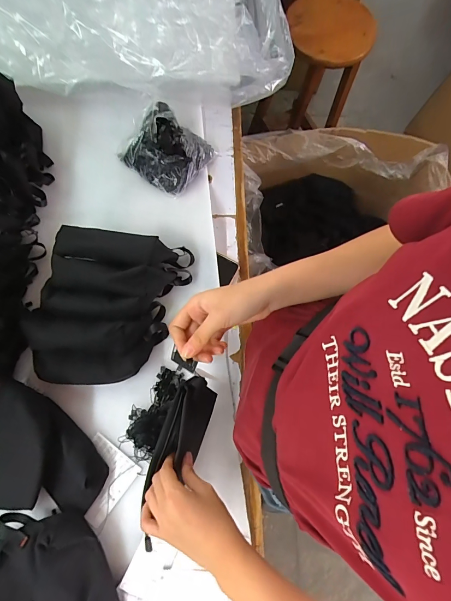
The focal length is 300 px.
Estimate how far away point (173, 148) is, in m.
0.533
